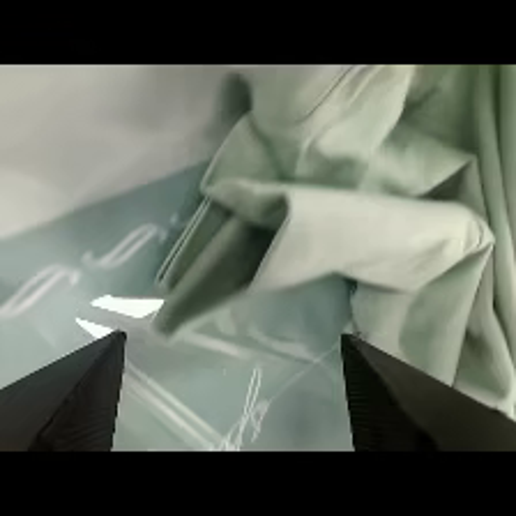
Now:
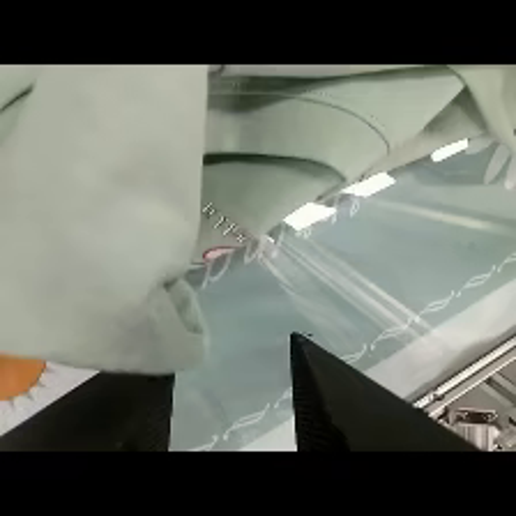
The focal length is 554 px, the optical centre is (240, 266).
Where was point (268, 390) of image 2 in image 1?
out of view
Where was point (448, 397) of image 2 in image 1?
out of view
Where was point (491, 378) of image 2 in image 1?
out of view
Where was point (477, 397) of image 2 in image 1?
out of view
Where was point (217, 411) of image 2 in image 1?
out of view
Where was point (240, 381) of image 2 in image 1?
out of view
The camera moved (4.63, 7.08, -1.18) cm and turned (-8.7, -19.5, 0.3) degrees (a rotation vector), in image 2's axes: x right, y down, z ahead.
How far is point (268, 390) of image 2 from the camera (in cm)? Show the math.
Same point in image 1: out of view, so can't triangulate
Estimated depth: about 31.2 cm
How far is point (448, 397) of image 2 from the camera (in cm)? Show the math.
Same point in image 1: out of view, so can't triangulate
Estimated depth: about 39.2 cm
